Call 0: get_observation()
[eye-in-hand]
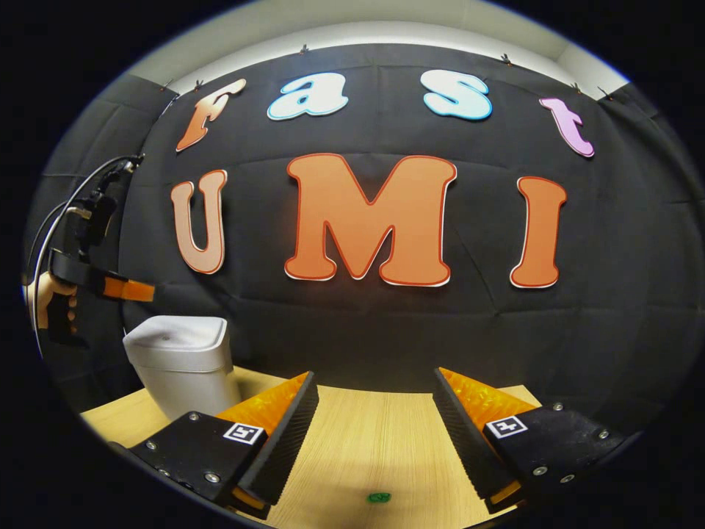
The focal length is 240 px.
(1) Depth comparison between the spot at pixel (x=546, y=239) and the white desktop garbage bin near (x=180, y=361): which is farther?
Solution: the spot at pixel (x=546, y=239)
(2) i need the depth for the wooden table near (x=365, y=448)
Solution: 32.4 cm
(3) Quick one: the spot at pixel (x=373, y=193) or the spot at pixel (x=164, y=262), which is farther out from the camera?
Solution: the spot at pixel (x=164, y=262)
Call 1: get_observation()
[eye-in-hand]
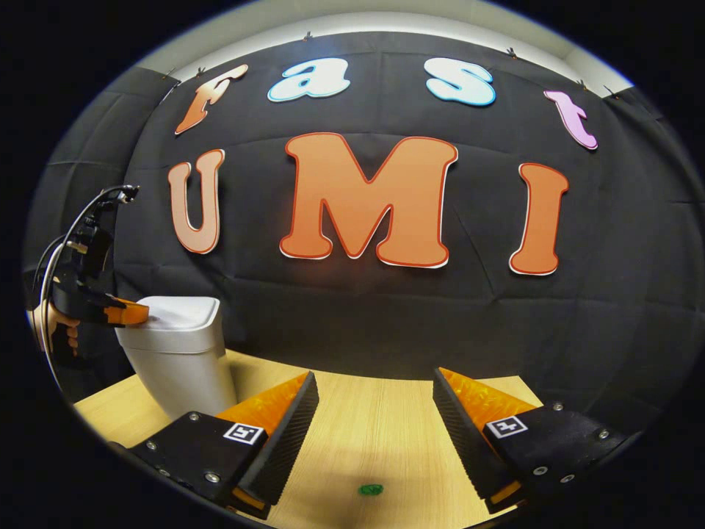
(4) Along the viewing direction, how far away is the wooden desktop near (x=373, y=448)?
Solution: 29.9 cm
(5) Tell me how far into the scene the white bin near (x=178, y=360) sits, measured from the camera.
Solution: 27.5 cm
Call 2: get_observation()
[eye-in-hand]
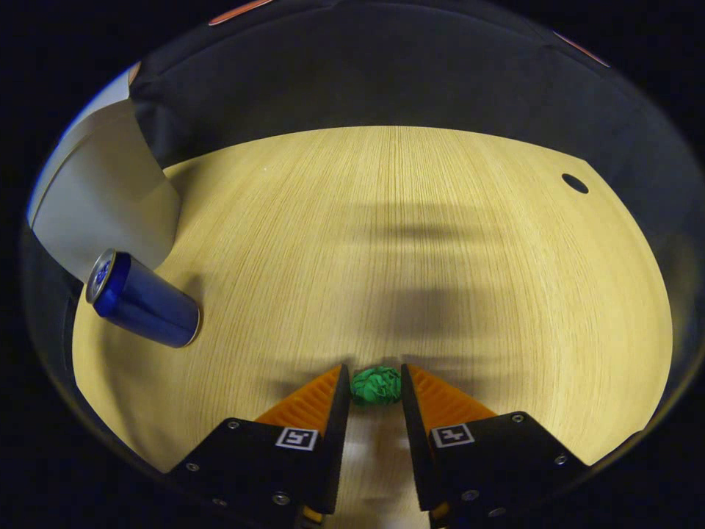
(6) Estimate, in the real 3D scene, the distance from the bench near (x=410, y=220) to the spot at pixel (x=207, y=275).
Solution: 21.7 cm
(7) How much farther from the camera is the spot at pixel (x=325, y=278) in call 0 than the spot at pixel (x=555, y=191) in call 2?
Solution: 26.8 cm
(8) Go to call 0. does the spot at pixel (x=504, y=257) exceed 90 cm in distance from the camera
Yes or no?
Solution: no
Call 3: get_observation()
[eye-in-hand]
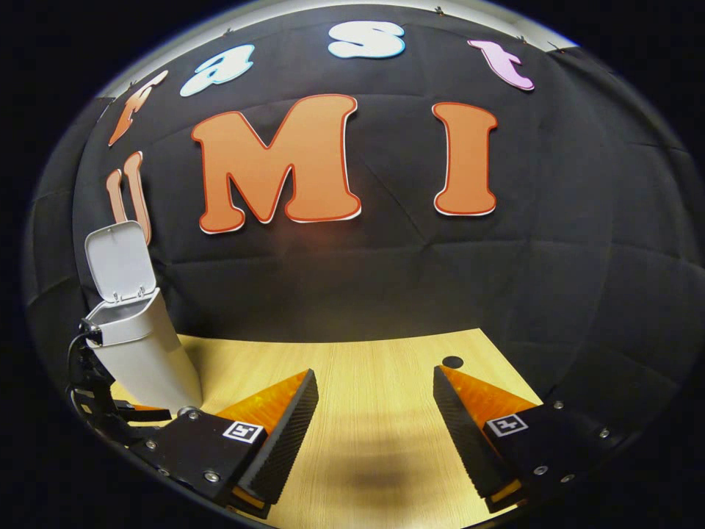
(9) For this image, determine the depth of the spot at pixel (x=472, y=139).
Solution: 44.9 cm
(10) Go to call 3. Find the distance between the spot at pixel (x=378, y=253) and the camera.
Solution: 56.1 cm
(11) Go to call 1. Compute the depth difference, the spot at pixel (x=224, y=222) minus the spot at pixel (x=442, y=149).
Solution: 11.4 cm
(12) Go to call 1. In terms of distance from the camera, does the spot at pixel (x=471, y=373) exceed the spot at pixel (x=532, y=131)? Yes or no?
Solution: yes
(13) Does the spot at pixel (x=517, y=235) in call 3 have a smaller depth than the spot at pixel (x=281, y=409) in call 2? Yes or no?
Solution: no
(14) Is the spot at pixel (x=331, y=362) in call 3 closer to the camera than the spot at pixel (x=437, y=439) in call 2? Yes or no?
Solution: no
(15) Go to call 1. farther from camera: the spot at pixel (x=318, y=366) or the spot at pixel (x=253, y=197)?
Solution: the spot at pixel (x=318, y=366)
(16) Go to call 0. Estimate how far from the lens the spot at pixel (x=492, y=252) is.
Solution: 42.6 cm
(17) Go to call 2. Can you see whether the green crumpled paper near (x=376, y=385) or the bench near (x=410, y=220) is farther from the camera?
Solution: the bench
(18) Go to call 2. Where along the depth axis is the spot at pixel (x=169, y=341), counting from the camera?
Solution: 16.2 cm
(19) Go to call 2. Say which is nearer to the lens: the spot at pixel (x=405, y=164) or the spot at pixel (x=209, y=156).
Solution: the spot at pixel (x=405, y=164)
